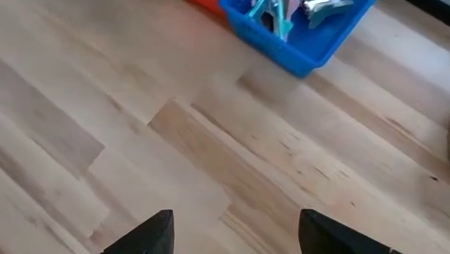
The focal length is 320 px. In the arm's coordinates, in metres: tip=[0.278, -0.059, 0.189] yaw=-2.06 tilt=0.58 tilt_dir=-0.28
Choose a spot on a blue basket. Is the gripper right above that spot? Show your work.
Blue basket: at (318, 42)
Going straight down, the gripper lands at: (250, 229)
Error right in the image: about 0.075 m
Error up in the image: about 0.191 m
Image right, in the arm's axes = (cos(yaw), sin(yaw)) = (cos(-2.06), sin(-2.06)) = (-0.470, -0.883)
Image up, in the arm's axes = (-sin(yaw), cos(yaw)) = (0.883, -0.470)
Move = error right * image right + error up * image up = 0.075 * (-0.470, -0.883) + 0.191 * (0.883, -0.470) = (0.133, -0.156) m
New position = tip + move = (0.278, -0.059) + (0.133, -0.156) = (0.411, -0.215) m
Distance to move = sqrt(0.133^2 + (-0.156)^2) = 0.205 m
Lined up (within 0.02 m)? 0.205 >= 0.02, so no
